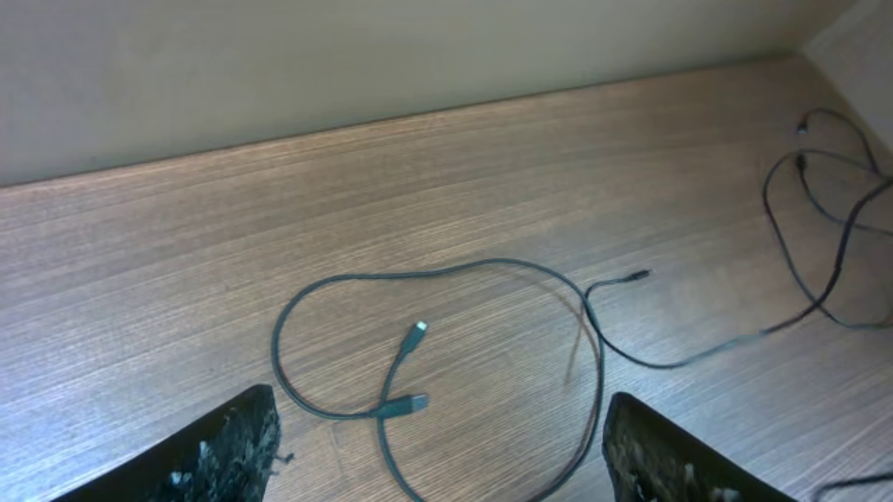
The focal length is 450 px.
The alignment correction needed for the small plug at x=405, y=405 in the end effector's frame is 35 mm to the left and 209 mm down.
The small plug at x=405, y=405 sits 300 mm from the gripper's fingertips.
